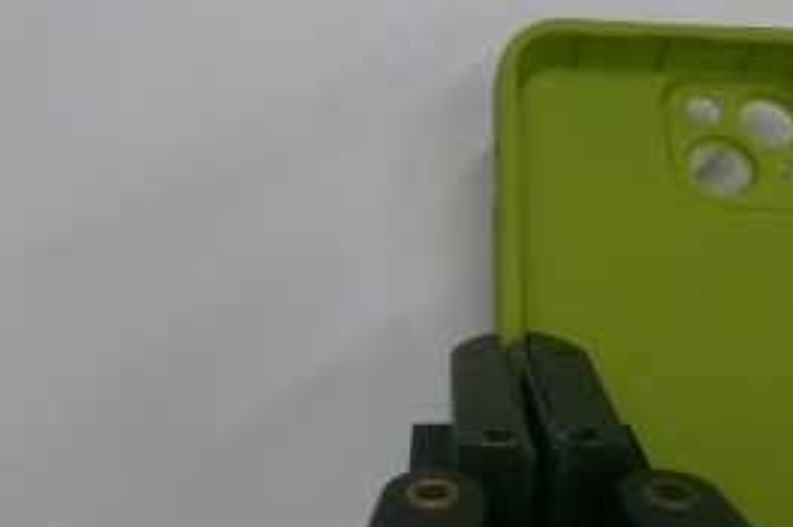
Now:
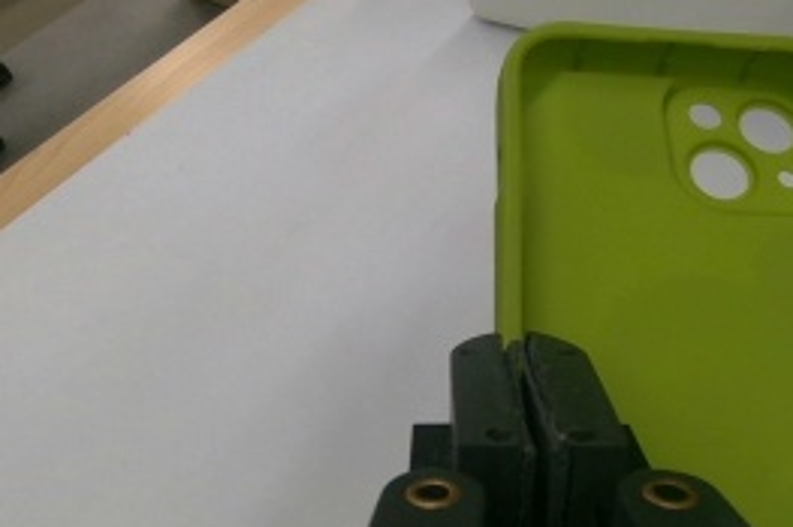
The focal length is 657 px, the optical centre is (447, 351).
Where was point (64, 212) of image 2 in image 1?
out of view
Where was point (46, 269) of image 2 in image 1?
out of view
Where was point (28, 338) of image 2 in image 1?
out of view
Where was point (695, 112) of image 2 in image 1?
moved
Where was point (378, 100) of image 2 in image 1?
out of view
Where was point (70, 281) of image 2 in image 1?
out of view
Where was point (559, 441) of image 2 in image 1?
on the gripper
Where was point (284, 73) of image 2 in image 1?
out of view
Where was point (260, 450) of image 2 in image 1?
hidden
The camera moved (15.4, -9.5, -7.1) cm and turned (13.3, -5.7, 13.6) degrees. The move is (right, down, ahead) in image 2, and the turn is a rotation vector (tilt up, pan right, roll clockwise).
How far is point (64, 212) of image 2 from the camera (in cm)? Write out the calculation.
Match in image 1: out of view, so can't triangulate
Depth ≈ 35.9 cm
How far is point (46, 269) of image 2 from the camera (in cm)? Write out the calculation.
Match in image 1: out of view, so can't triangulate
Depth ≈ 33.4 cm
